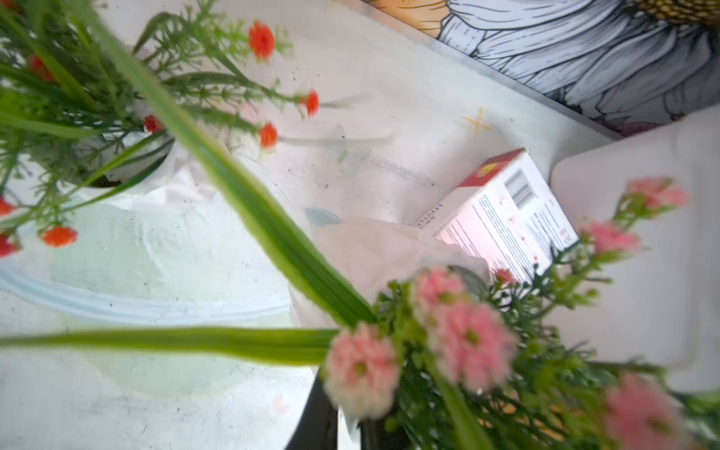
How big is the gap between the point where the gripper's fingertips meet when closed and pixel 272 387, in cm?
16.9

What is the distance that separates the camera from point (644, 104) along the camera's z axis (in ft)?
0.916

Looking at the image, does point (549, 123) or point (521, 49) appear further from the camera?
point (549, 123)

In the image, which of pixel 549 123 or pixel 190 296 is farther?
pixel 549 123

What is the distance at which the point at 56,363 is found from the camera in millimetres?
190

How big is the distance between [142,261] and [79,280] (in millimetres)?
44

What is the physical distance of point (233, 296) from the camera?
0.215 meters

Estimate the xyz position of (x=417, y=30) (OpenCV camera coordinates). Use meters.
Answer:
(0.070, -0.188, 0.271)

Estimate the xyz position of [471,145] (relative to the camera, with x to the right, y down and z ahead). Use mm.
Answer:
(126, -71, 267)

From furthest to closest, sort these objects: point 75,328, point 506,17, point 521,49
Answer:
point 521,49, point 506,17, point 75,328

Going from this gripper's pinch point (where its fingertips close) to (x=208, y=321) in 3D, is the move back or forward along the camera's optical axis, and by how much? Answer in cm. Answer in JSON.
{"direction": "forward", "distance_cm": 11.6}

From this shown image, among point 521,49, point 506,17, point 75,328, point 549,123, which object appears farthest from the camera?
point 549,123

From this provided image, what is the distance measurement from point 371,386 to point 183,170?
0.150 meters

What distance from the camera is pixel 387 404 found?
0.064 metres

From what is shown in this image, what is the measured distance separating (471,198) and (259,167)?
18.6 cm

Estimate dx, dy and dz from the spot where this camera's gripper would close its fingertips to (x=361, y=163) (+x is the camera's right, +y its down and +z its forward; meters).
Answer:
(0.008, -0.099, 0.147)

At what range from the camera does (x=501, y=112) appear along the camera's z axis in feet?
0.905

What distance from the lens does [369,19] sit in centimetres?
24.9

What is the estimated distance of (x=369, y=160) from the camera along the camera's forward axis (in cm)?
24.4

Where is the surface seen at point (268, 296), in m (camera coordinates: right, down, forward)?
(-0.073, 0.064, 0.221)

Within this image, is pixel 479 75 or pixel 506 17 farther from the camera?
pixel 479 75

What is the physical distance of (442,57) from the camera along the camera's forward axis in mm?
264

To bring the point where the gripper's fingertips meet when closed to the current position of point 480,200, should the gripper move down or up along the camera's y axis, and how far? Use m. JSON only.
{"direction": "up", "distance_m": 0.065}

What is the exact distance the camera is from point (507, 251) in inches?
8.77

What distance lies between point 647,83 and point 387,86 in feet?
0.863

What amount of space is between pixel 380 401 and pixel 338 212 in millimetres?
178
